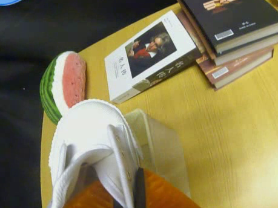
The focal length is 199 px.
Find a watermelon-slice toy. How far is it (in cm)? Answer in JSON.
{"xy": [64, 86], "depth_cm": 51.4}
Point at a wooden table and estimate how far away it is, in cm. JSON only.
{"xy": [253, 133], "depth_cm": 33.0}
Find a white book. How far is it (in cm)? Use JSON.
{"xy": [150, 57], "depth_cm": 46.8}
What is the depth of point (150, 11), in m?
0.684
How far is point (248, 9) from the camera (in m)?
0.315
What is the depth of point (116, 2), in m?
0.639
